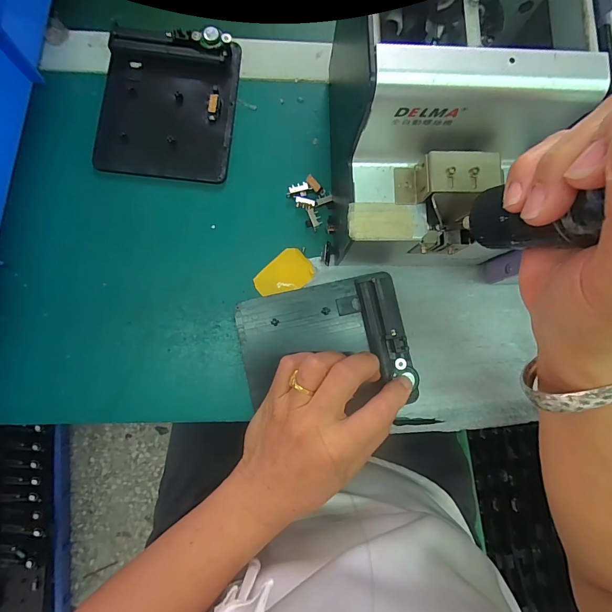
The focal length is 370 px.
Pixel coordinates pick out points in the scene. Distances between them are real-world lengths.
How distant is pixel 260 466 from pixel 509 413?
0.661ft

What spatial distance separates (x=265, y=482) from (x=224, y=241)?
19.1 cm

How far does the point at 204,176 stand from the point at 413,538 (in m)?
0.328

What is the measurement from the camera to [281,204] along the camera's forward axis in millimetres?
317

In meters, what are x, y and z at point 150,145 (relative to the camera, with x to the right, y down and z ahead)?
(-0.132, -0.137, 0.313)

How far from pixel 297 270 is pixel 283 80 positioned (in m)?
0.177

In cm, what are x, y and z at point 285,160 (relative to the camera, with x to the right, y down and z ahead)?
(-1.8, -12.8, 32.2)

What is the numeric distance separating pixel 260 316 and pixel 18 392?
20.3cm

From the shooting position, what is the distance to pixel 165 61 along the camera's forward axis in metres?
0.319

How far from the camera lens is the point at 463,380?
1.004 ft

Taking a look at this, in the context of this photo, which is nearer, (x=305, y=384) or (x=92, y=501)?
(x=305, y=384)

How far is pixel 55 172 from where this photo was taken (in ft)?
0.992

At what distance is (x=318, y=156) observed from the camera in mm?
323

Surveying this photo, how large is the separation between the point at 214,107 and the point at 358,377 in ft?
0.834

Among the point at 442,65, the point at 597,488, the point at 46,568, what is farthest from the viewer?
the point at 46,568

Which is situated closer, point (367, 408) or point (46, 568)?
point (367, 408)

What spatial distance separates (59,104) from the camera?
0.310m

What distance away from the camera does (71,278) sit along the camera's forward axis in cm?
29.8

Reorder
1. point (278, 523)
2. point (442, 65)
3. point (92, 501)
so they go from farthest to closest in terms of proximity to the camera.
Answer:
point (92, 501) > point (278, 523) > point (442, 65)

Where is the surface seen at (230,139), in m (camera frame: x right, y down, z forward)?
(-0.066, -0.145, 0.320)

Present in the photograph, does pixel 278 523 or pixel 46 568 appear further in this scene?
pixel 46 568

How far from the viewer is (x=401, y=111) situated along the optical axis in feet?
0.643

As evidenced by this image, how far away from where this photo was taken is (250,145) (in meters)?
0.321
